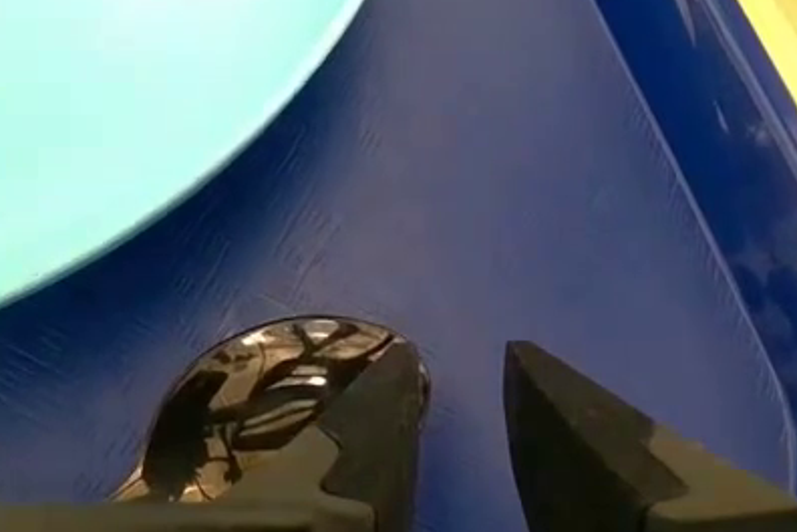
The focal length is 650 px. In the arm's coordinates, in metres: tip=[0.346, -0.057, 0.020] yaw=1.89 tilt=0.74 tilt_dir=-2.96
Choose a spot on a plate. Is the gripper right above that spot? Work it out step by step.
Plate: pixel (13, 73)
Where the gripper would land: (431, 389)
Error right in the picture ≈ -0.092 m
Error up in the picture ≈ 0.063 m
Picture right, in the arm's axes = (cos(yaw), sin(yaw)) = (cos(1.89), sin(1.89)) = (-0.314, 0.949)
Picture up, in the arm's axes = (-sin(yaw), cos(yaw)) = (-0.949, -0.314)
Move = error right × picture right + error up × picture up = -0.092 × (-0.314, 0.949) + 0.063 × (-0.949, -0.314) = (-0.031, -0.107) m
Target = tip + move = (0.346, -0.057) + (-0.031, -0.107) = (0.315, -0.164) m
Length of the move = √((-0.031)² + (-0.107)²) = 0.111 m
Lined up (within 0.02 m)? 0.111 ≥ 0.02, so no
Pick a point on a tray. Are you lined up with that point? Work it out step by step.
Tray: pixel (695, 154)
Where the gripper would land: (431, 389)
Error right in the picture ≈ 0.064 m
Error up in the picture ≈ 0.057 m
Picture right, in the arm's axes = (cos(yaw), sin(yaw)) = (cos(1.89), sin(1.89)) = (-0.314, 0.949)
Picture up, in the arm's axes = (-sin(yaw), cos(yaw)) = (-0.949, -0.314)
Move = error right × picture right + error up × picture up = 0.064 × (-0.314, 0.949) + 0.057 × (-0.949, -0.314) = (-0.074, 0.043) m
Target = tip + move = (0.346, -0.057) + (-0.074, 0.043) = (0.272, -0.014) m
Length of the move = √((-0.074)² + 0.043²) = 0.086 m
Lined up (within 0.02 m)? 0.086 ≥ 0.02, so no
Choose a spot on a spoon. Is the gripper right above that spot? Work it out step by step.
Spoon: pixel (276, 400)
Where the gripper would land: (431, 389)
Error right in the picture ≈ -0.031 m
Error up in the picture ≈ -0.004 m
Picture right, in the arm's axes = (cos(yaw), sin(yaw)) = (cos(1.89), sin(1.89)) = (-0.314, 0.949)
Picture up, in the arm's axes = (-sin(yaw), cos(yaw)) = (-0.949, -0.314)
Move = error right × picture right + error up × picture up = -0.031 × (-0.314, 0.949) + (-0.004) × (-0.949, -0.314) = (0.014, -0.028) m
Target = tip + move = (0.346, -0.057) + (0.014, -0.028) = (0.360, -0.085) m
Length of the move = √(0.014² + (-0.028)²) = 0.031 m
Lined up (within 0.02 m)? 0.031 ≥ 0.02, so no
